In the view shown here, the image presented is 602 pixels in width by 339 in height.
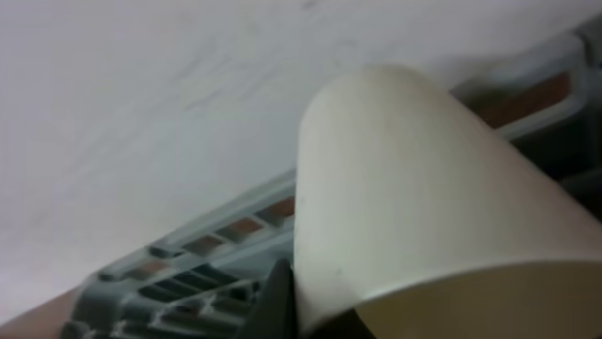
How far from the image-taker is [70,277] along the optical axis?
57.4 cm

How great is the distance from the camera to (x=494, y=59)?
231 mm

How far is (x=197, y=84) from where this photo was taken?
0.812 feet

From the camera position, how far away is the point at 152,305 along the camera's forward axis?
0.332 meters

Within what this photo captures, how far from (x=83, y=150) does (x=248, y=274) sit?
0.207 metres

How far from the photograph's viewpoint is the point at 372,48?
224 millimetres

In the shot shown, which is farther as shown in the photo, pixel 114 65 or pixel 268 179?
pixel 268 179

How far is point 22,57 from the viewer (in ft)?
0.753

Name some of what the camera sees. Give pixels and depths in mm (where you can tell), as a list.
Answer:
- blank pale wall (135, 112): 270 mm
- white cup (426, 190)

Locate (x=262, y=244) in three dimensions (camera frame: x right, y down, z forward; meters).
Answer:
(-0.028, 0.054, 0.226)

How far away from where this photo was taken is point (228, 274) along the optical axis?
270mm

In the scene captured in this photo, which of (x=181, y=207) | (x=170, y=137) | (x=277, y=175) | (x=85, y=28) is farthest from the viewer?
(x=181, y=207)

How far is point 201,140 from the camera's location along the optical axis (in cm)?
29.5

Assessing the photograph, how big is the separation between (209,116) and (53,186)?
0.229 m

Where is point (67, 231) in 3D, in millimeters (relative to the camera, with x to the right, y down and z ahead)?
(-329, 87, 434)

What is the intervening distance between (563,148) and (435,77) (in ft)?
0.395

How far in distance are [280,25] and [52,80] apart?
188 millimetres

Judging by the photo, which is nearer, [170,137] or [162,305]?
[170,137]
